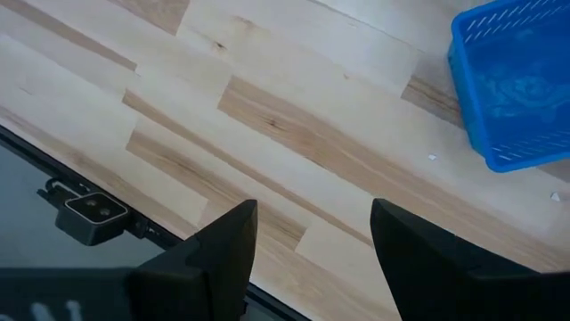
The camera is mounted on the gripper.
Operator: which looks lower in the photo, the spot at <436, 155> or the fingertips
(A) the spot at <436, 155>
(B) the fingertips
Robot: B
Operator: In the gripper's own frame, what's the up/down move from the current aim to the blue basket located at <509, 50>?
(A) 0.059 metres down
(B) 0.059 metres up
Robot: B
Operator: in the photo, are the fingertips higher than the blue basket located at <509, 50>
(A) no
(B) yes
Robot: A
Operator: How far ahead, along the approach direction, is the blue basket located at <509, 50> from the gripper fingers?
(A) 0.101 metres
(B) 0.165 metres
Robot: B
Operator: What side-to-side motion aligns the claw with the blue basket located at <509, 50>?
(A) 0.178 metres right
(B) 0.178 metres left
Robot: A
